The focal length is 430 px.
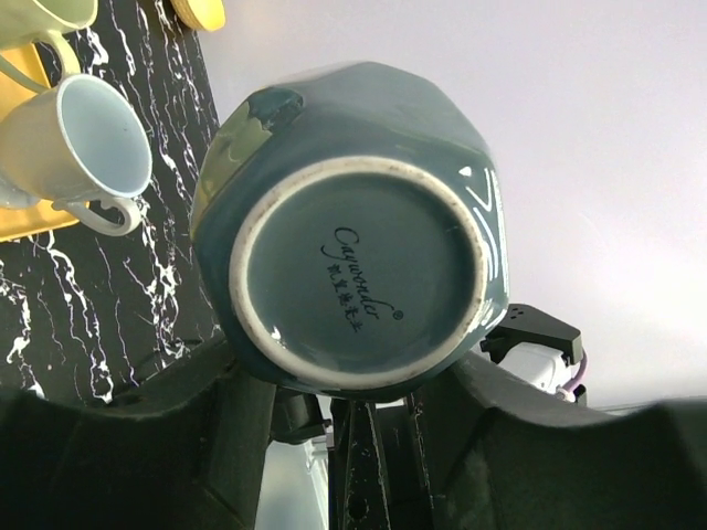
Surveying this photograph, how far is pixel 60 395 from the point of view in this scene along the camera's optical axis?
0.335 m

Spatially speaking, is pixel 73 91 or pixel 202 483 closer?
pixel 202 483

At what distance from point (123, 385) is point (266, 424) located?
13.93 inches

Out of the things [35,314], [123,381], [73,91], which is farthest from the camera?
[123,381]

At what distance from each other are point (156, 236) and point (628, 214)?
0.706 meters

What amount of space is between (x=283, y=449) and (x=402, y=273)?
70.4cm

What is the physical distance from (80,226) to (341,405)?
314 mm

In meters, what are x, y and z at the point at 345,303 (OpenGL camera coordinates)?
(-0.002, -0.007, -0.091)

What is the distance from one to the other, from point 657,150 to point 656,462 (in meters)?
0.807

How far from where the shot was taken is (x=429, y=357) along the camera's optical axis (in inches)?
3.64

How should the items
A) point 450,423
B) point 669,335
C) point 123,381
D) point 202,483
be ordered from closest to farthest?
point 202,483
point 450,423
point 123,381
point 669,335

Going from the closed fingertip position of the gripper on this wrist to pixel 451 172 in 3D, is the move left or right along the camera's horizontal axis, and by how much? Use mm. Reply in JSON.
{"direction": "right", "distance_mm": 20}

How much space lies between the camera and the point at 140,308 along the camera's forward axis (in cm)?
44.3

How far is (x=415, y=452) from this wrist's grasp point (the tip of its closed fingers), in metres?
0.095

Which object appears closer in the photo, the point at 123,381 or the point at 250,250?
the point at 250,250

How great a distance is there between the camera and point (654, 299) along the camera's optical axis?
0.714 meters

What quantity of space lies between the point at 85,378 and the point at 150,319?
10.3 cm

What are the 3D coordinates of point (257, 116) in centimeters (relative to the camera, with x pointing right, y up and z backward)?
(-2.0, 3.1, -8.9)

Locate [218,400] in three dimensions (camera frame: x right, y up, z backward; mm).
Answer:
(-24, -23, -76)

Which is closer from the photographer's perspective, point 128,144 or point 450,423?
point 450,423

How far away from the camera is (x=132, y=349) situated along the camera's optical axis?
1.380 ft

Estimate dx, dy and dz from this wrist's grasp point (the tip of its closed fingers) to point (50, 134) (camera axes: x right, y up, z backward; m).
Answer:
(-0.188, 0.104, -0.116)

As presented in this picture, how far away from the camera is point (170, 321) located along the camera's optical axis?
1.604 feet

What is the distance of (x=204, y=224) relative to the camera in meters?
0.082

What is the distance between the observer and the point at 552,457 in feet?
0.162

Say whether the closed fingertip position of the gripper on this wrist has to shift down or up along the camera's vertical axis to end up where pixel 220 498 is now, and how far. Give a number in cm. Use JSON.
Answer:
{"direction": "down", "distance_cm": 2.1}

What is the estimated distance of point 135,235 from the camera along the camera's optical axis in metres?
0.457
